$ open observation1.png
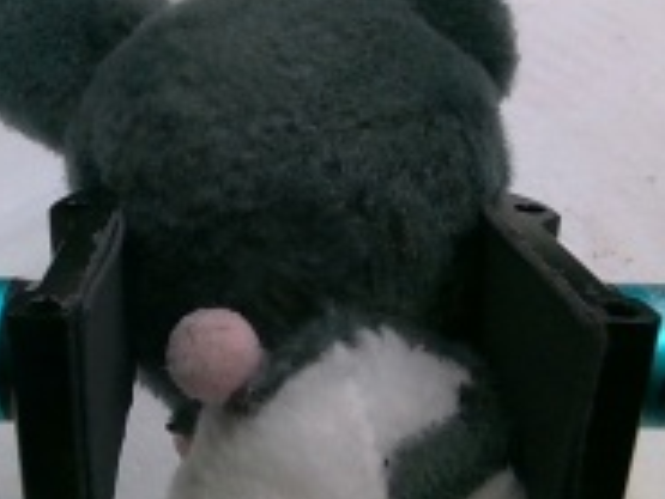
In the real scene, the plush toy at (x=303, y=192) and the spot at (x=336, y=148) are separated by 0.006 m, point to point.
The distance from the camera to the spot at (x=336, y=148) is 0.080 m.
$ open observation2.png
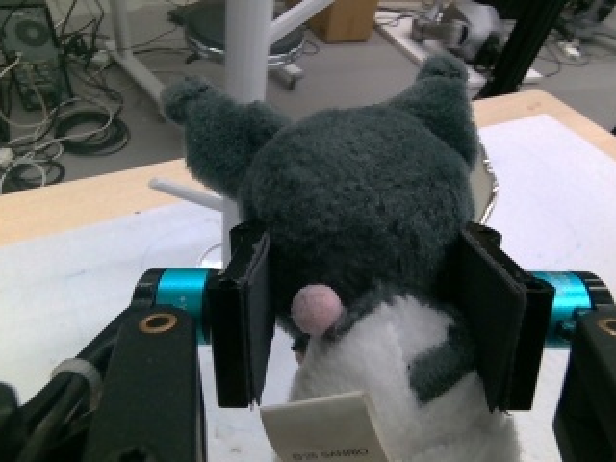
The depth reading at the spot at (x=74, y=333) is 0.279 m.
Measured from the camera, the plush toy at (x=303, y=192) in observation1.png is 0.079 m away.
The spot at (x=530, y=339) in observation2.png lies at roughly 0.069 m from the camera.
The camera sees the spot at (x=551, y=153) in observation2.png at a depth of 0.536 m.
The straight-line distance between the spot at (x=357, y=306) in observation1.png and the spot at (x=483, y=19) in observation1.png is 0.042 m.
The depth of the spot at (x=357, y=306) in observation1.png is 0.082 m.
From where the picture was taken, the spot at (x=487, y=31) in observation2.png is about 2.049 m away.
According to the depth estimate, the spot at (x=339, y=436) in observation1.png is 0.075 m from the camera.
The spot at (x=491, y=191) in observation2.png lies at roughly 0.317 m from the camera.
